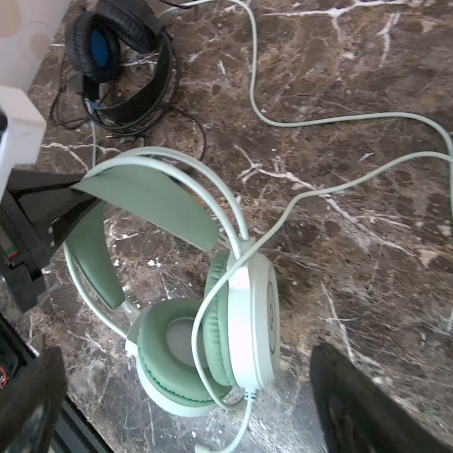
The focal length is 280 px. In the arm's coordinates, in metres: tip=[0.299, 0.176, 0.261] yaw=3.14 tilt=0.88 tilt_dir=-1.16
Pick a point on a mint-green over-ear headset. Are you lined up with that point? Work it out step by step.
Mint-green over-ear headset: at (238, 337)
Going straight down, the gripper lands at: (255, 329)
Gap right in the image ≈ -0.012 m
Gap up in the image ≈ -0.005 m
Image right, in the arm's axes = (cos(yaw), sin(yaw)) = (cos(3.14), sin(3.14)) = (-1.000, 0.002)
Image up, in the arm's axes = (-sin(yaw), cos(yaw)) = (-0.002, -1.000)
Move = gap right × image right + gap up × image up = -0.012 × (-1.000, 0.002) + (-0.005) × (-0.002, -1.000) = (0.012, 0.005) m
Goal = tip + move = (0.299, 0.176) + (0.012, 0.005) = (0.311, 0.181) m
Distance to move = √(0.012² + 0.005²) = 0.013 m
Lined up (within 0.02 m)? 0.013 < 0.02, so yes
